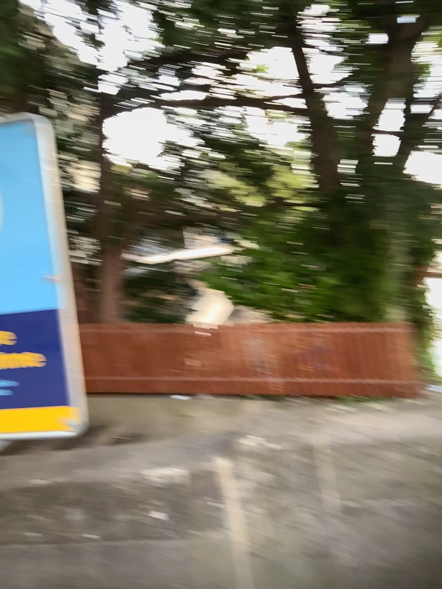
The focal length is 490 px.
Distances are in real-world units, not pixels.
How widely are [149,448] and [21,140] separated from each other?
162 centimetres

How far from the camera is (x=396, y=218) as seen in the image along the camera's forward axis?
3479 mm

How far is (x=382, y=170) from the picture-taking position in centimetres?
392

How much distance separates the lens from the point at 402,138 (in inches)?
173

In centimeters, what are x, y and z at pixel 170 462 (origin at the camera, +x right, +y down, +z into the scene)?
(-25, 82, 237)

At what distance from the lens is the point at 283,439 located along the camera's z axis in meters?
2.21

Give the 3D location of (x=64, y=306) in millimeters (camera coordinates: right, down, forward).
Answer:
(-609, 51, 1905)

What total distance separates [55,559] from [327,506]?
57.3 inches

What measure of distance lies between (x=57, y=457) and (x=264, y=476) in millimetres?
1204

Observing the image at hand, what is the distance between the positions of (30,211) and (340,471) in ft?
5.46

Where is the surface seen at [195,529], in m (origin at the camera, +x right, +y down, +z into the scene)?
(-0.12, 1.12, 2.32)

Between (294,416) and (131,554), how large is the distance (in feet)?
3.47

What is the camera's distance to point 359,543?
2.11 meters

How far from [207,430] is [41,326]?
108cm

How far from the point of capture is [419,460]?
6.56 ft

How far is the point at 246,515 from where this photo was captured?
2.25 meters

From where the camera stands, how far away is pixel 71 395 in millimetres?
1946

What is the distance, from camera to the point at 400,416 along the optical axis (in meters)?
2.16
